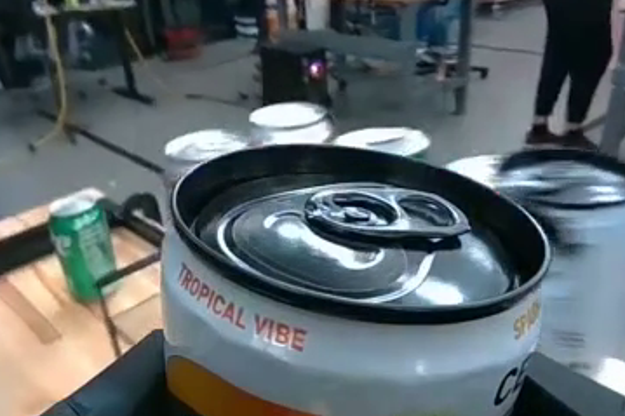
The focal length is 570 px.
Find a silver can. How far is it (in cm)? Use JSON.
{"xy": [288, 122], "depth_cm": 40.2}
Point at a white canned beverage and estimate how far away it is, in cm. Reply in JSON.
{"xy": [354, 265], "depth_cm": 7.4}
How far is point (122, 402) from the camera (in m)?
0.074
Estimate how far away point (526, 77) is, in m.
4.082
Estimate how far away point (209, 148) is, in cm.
37.3
